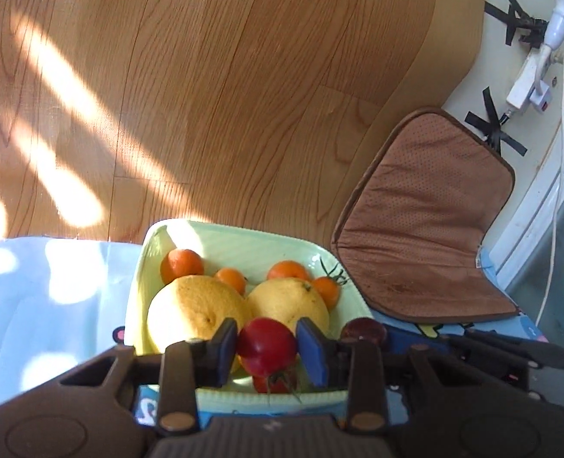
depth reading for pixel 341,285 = 28 cm
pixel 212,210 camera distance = 37 cm
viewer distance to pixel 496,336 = 17 cm
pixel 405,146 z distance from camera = 37 cm
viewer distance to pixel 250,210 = 38 cm
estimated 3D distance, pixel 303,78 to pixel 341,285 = 20 cm
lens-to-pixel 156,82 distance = 26 cm
